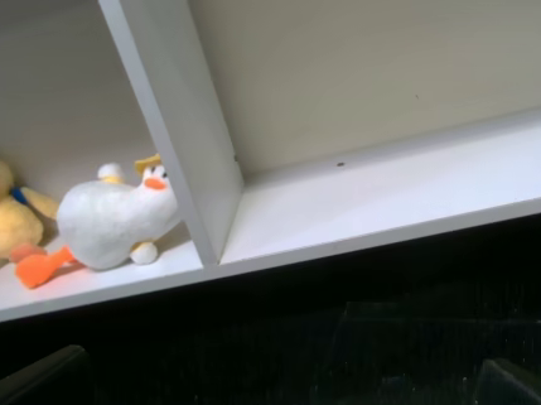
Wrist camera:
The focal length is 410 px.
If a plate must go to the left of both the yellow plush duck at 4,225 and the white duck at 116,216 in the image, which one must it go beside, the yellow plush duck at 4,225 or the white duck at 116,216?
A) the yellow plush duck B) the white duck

A) the yellow plush duck

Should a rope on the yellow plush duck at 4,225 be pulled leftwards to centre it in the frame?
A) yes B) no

B) no

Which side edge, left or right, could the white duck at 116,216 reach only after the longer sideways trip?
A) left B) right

B) right

